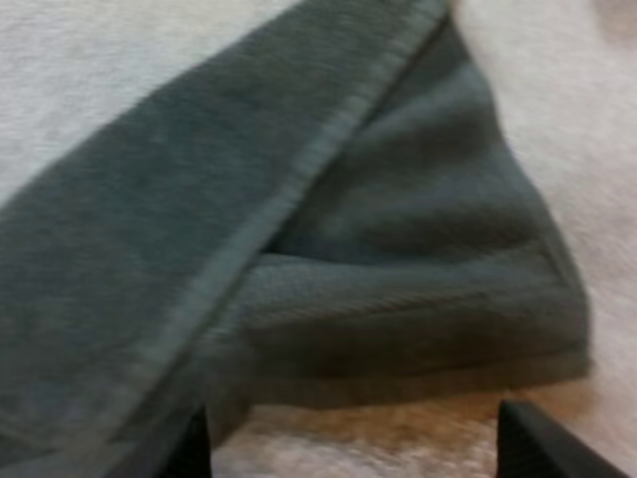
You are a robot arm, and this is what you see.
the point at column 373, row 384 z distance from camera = 199 mm
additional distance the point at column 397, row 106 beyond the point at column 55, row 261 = 95 mm
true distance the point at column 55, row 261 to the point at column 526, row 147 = 214 mm
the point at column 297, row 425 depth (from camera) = 263 mm
